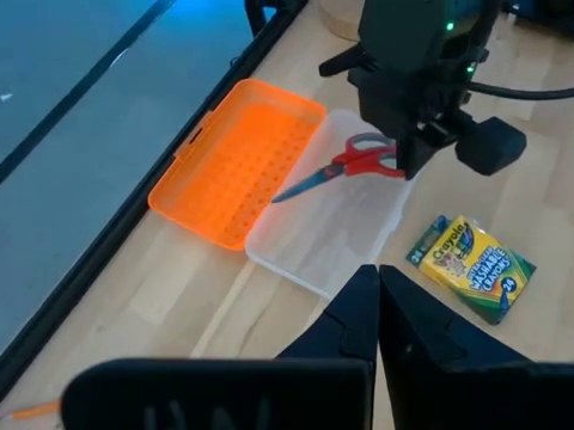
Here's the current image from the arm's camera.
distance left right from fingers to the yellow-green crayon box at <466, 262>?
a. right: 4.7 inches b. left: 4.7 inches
a

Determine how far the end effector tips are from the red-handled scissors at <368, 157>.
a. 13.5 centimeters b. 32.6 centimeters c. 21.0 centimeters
b

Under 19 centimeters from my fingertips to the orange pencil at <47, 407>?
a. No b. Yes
a

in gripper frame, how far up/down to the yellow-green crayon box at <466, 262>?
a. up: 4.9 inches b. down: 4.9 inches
b

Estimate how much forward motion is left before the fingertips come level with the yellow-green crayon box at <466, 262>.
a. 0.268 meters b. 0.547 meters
a

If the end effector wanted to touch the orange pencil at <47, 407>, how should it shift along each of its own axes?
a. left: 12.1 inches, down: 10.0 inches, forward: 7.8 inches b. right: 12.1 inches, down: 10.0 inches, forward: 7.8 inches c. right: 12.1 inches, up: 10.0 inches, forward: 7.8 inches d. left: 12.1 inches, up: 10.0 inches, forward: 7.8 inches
a

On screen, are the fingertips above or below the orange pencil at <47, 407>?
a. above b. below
a

